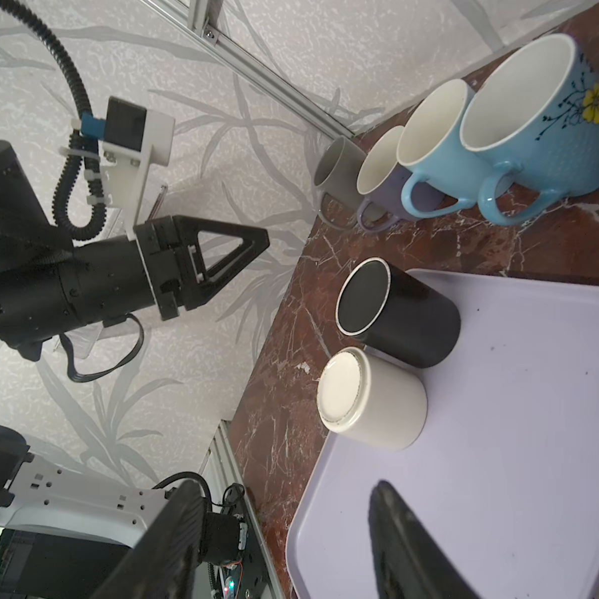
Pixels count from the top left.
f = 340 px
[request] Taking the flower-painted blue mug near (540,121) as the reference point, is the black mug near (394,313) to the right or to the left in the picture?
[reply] left
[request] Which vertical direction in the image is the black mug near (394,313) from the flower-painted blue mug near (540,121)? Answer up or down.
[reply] down
